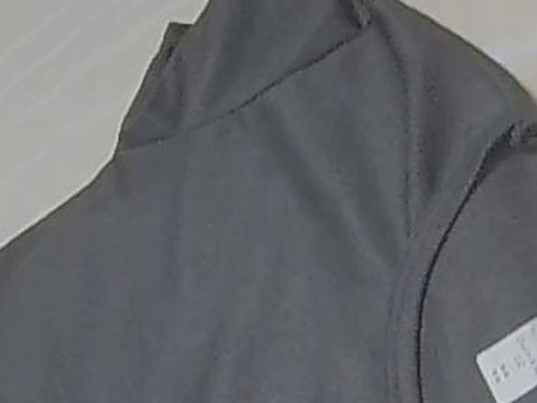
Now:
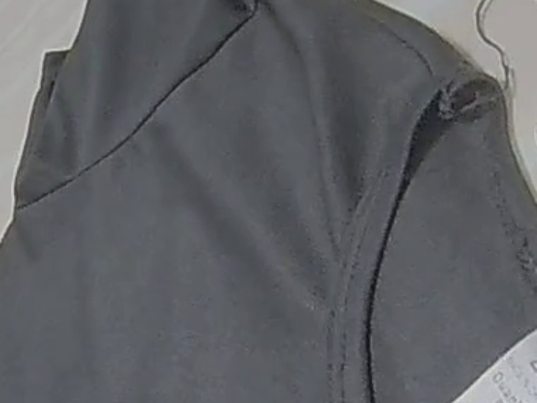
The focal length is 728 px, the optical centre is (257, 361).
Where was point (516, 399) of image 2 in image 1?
[531, 355]
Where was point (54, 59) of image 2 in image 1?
[176, 29]
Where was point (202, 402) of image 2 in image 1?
[274, 329]
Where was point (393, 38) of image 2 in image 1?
[483, 76]
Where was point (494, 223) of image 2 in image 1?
[535, 230]
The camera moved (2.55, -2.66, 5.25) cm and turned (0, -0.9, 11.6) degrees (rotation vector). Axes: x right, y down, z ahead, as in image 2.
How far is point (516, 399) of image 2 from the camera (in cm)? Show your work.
Same point in image 1: (531, 355)
Lens distortion: too large to triangulate
Depth by eye ≈ 15.7 cm
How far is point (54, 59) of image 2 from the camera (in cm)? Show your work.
Same point in image 1: (176, 29)
Lens distortion: too large to triangulate
Depth by eye ≈ 35.5 cm
